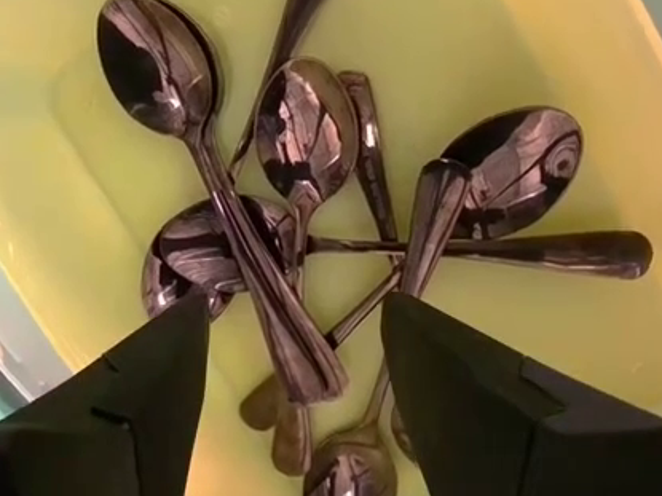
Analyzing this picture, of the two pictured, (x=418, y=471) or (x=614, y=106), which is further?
(x=418, y=471)

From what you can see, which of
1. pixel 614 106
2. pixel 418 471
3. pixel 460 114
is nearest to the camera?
pixel 614 106

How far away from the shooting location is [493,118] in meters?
0.169

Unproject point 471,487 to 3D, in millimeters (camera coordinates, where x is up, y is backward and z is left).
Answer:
(-34, -79, -20)

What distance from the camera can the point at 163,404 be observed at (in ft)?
0.221

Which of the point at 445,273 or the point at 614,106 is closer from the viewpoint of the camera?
the point at 614,106

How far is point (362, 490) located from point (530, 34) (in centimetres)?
17.7

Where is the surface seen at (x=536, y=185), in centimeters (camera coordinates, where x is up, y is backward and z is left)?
(2.0, -17.1, -6.3)

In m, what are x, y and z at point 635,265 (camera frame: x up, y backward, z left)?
(-0.006, -0.185, -0.099)

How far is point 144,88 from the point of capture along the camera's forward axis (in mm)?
169

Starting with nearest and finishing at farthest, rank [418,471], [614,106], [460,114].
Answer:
[614,106] < [460,114] < [418,471]

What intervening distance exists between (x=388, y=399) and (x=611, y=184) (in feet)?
0.368

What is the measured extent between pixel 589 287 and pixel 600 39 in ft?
0.288

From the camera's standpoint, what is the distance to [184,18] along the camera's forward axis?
17.2 cm

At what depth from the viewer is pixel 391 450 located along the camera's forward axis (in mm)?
221

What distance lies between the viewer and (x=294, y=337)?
0.200m

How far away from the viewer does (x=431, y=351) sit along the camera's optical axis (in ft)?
0.289

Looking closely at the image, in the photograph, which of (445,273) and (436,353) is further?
(445,273)

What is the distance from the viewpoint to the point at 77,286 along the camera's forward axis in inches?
7.11

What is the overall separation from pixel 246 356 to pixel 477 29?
151mm

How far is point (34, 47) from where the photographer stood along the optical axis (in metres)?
0.176

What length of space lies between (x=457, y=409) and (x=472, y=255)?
4.60 inches
